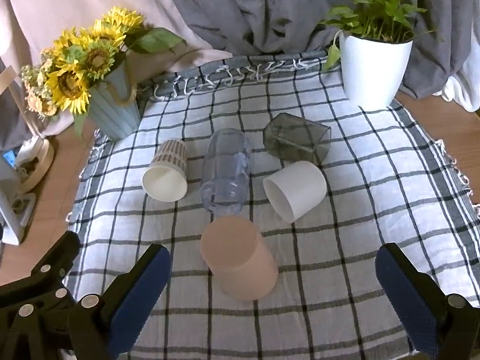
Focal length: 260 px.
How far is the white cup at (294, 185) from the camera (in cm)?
32.9
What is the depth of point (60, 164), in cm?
50.7
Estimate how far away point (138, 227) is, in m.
0.370
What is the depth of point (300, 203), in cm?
31.6
